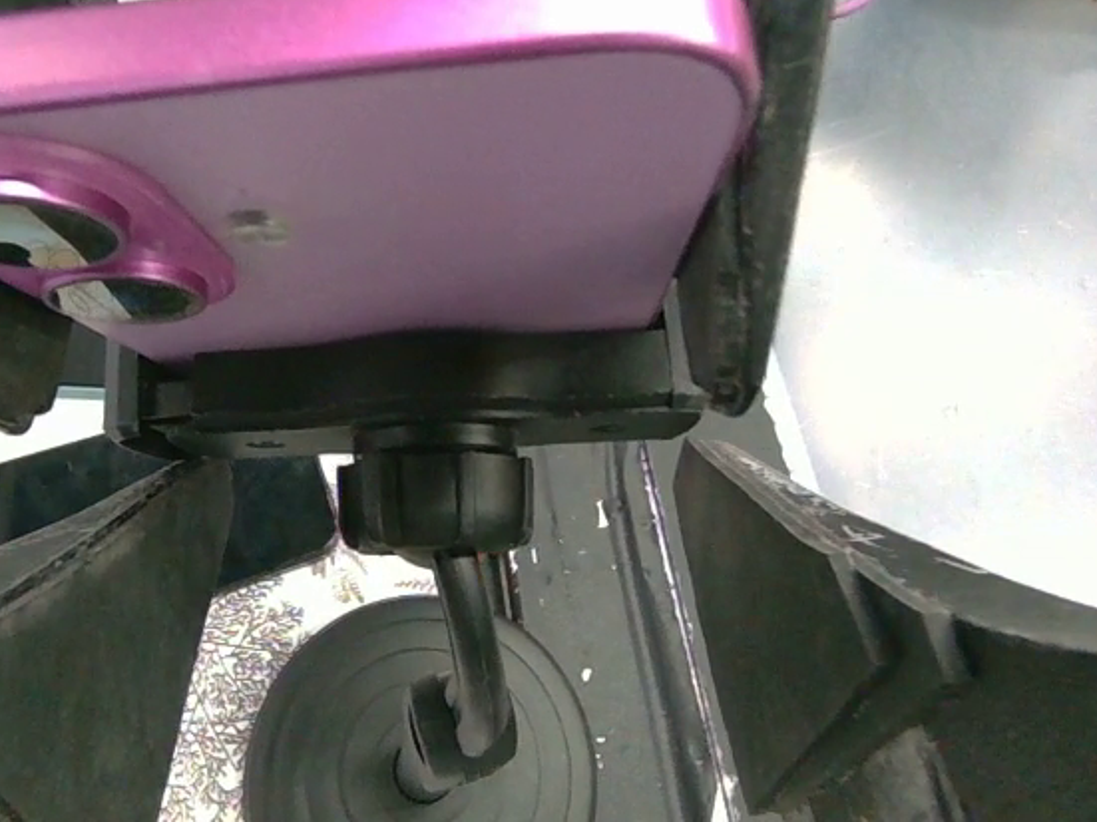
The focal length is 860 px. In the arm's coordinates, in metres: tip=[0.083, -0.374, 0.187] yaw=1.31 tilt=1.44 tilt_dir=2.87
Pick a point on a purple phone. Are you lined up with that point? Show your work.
Purple phone: pixel (305, 164)
Spot straight below the gripper: (410, 670)
Gap right in the picture ≈ -0.018 m
Gap up in the picture ≈ -0.016 m (as if seen from straight overhead; perspective puts the point's pixel above the landing spot)
Picture right, in the arm's axes = (cos(yaw), sin(yaw)) = (cos(1.31), sin(1.31)) = (0.258, 0.966)
Picture up, in the arm's axes = (-sin(yaw), cos(yaw)) = (-0.966, 0.258)
Move = gap right * picture right + gap up * picture up = -0.018 * (0.258, 0.966) + (-0.016) * (-0.966, 0.258) = (0.011, -0.022) m
New position = tip + move = (0.083, -0.374) + (0.011, -0.022) = (0.094, -0.396) m
Distance to move = sqrt(0.011^2 + (-0.022)^2) = 0.025 m
Lined up (within 0.02 m)? 0.025 >= 0.02, so no
